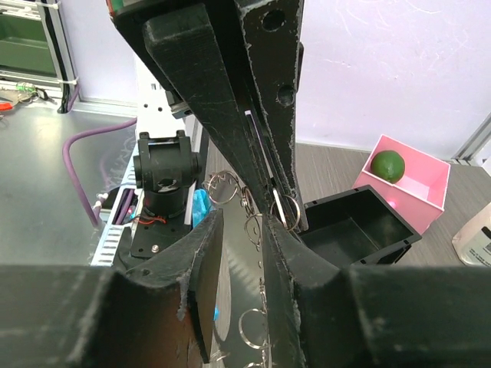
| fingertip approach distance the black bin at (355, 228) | 8 inches |
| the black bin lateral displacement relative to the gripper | 8 inches right |
